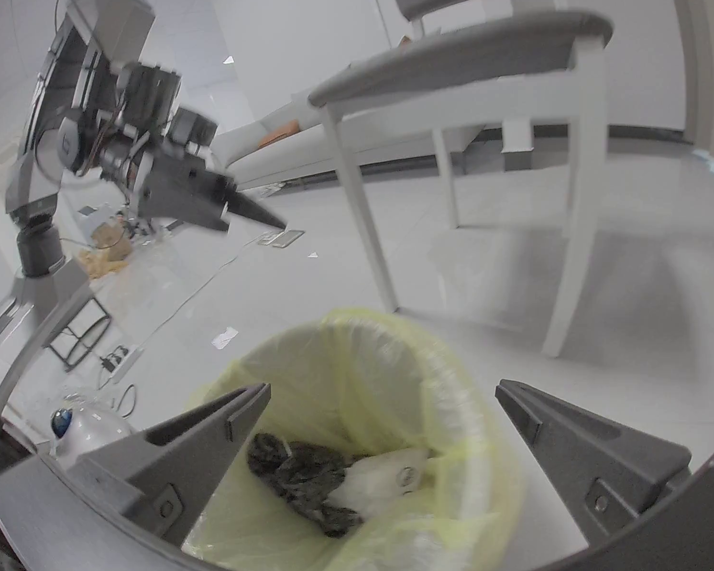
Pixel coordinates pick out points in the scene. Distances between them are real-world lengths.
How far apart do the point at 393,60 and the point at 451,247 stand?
526 mm

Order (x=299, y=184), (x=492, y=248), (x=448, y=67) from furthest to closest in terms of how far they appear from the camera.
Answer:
1. (x=299, y=184)
2. (x=492, y=248)
3. (x=448, y=67)

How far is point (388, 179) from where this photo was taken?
4.438 ft

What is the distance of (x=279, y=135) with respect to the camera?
2.026 metres

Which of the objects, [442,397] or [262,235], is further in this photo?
[262,235]

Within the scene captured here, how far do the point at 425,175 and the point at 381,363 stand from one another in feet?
4.188

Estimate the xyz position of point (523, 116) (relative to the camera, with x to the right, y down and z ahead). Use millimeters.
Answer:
(154, -156, 167)

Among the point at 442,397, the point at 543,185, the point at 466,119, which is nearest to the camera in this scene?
the point at 442,397

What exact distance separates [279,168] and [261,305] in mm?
1403

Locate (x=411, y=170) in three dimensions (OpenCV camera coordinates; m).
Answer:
(0.321, -0.693, 1.372)

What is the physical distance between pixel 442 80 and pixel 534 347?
412 millimetres

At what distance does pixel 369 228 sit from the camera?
0.429 m

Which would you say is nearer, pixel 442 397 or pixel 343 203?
pixel 442 397

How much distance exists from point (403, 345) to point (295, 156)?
68.78 inches

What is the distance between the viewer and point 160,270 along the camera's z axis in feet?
5.088

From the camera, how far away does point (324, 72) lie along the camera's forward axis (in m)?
1.777

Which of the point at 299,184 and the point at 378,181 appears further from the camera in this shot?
the point at 299,184

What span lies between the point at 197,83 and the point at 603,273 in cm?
725.0

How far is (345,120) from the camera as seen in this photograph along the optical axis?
0.311m

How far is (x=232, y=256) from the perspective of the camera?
120.0 cm

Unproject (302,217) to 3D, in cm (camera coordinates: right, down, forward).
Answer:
(-29.9, -36.7, 130.5)

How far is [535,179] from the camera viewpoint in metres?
0.792

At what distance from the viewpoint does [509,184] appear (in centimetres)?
83.6
